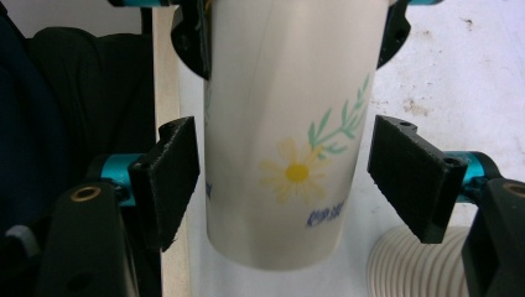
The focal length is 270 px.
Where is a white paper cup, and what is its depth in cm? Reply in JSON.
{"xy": [296, 46], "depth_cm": 5.6}
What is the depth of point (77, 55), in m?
0.277
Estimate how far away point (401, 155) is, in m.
0.077
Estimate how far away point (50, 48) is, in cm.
27.2
